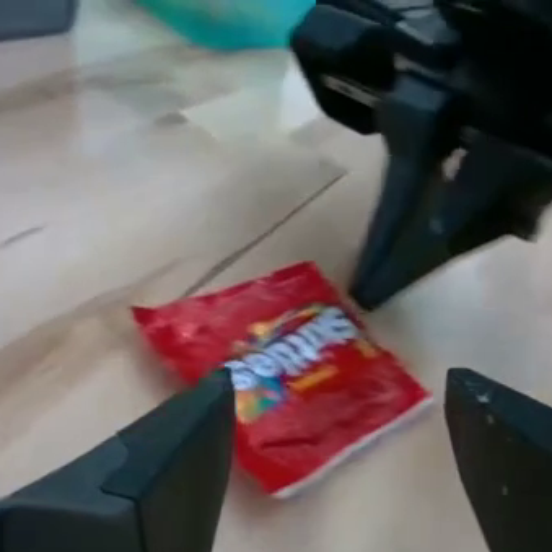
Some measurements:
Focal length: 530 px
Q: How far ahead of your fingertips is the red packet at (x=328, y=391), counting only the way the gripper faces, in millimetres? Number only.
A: 50
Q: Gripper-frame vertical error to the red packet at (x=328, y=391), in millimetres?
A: 29 down
